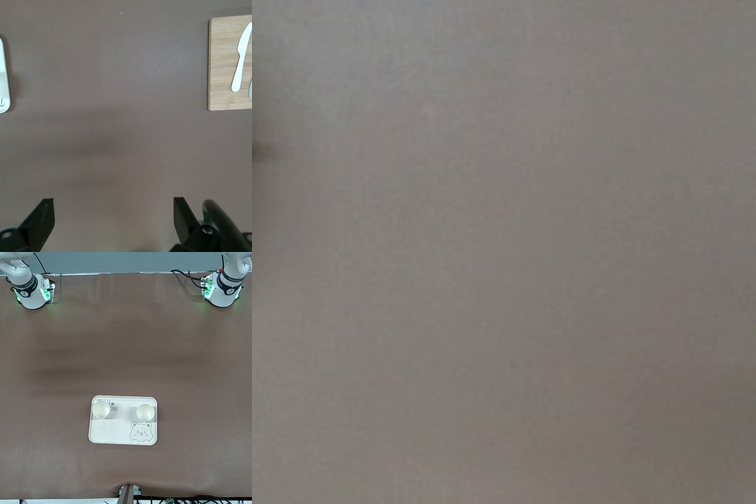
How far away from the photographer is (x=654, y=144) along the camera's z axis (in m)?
0.642

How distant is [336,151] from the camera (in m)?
0.660

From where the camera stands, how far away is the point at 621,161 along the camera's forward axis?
2.118 ft

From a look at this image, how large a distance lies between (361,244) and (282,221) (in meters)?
0.056

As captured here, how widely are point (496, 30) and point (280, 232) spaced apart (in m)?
0.201

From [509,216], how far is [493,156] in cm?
4.2

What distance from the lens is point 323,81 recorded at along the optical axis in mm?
654

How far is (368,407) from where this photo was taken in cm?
68.2

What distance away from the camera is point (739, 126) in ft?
2.089

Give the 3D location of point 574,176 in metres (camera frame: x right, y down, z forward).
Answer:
(0.047, -0.050, 0.649)

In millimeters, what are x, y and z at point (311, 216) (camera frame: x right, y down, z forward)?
(-133, -24, 667)

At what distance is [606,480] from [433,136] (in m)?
0.265

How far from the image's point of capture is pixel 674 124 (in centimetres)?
64.0

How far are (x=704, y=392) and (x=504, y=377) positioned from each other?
137 millimetres

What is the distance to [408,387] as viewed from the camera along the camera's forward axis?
678 mm

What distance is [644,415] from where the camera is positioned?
66.7cm

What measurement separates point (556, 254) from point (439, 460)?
16.8cm

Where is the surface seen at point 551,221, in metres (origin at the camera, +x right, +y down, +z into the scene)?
(0.032, -0.020, 0.655)
